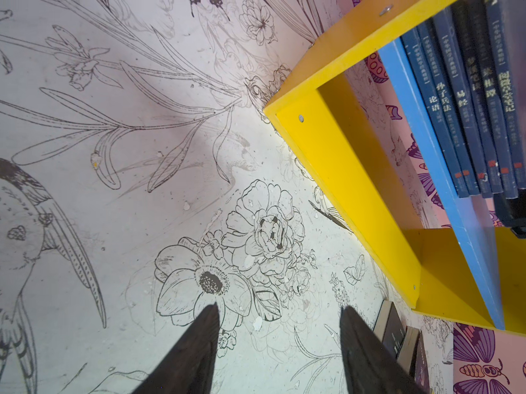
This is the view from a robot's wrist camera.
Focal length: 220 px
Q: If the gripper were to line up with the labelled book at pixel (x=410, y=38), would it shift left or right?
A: That's right.
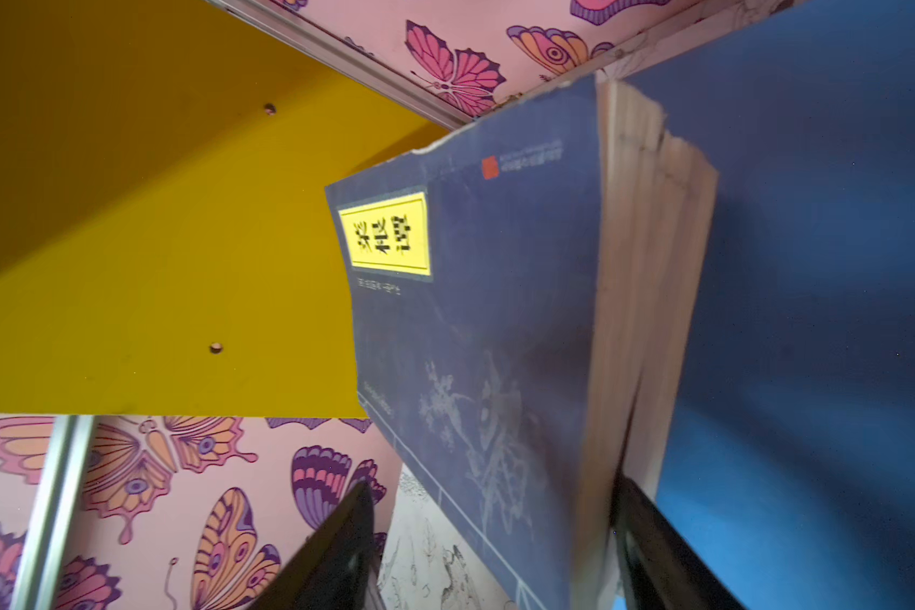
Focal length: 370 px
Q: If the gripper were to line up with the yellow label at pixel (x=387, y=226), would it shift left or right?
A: That's left.
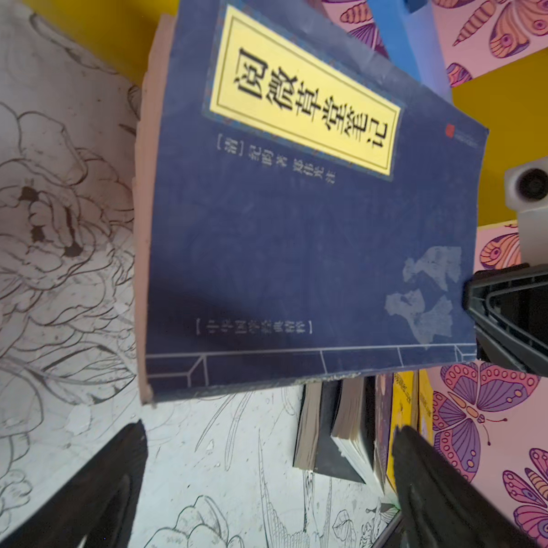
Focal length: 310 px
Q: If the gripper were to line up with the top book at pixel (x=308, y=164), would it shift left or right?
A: That's right.
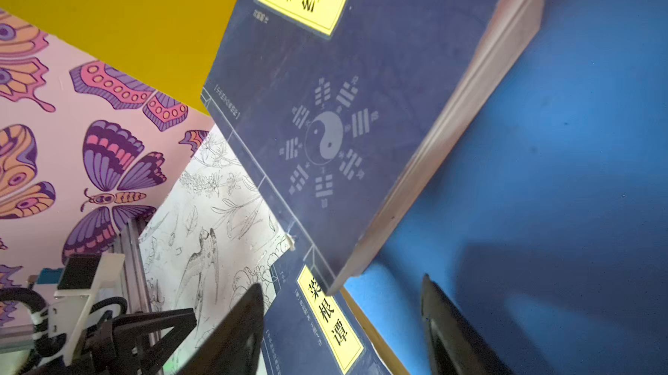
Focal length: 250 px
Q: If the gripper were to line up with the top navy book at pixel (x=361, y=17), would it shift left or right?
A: That's right.
